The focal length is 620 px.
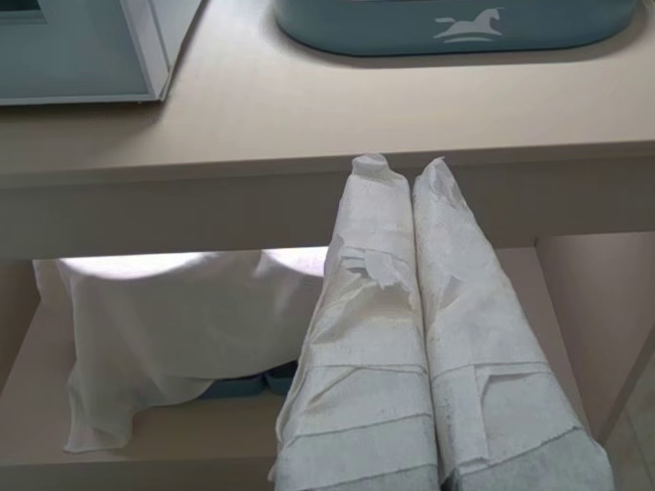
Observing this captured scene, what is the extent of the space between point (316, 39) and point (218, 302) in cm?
34.2

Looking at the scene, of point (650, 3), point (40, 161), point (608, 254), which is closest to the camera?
point (40, 161)

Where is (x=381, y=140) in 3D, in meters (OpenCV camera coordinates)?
(0.040, -0.077, 0.458)

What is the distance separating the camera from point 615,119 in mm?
456

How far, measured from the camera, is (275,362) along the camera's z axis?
0.810 metres

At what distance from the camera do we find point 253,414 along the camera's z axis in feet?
2.824

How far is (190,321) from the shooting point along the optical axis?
76.4cm

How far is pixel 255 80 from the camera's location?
522 millimetres

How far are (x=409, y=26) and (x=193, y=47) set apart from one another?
0.637ft

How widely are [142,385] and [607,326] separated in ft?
1.924

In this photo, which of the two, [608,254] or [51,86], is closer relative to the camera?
[51,86]

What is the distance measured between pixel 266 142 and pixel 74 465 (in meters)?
0.604

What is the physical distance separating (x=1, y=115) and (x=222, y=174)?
0.643ft

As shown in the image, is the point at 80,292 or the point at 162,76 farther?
the point at 80,292

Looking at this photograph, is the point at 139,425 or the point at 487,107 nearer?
the point at 487,107

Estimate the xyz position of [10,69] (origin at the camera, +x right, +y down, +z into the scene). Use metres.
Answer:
(-0.237, -0.132, 0.477)

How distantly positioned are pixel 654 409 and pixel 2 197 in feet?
4.061

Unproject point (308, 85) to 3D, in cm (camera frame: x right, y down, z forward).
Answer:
(-1.5, -13.1, 51.3)

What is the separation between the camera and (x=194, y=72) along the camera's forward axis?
0.536m

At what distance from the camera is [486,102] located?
0.483 meters

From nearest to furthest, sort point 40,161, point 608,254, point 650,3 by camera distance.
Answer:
1. point 40,161
2. point 650,3
3. point 608,254

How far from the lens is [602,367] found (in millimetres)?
756

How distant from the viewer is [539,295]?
96.8cm
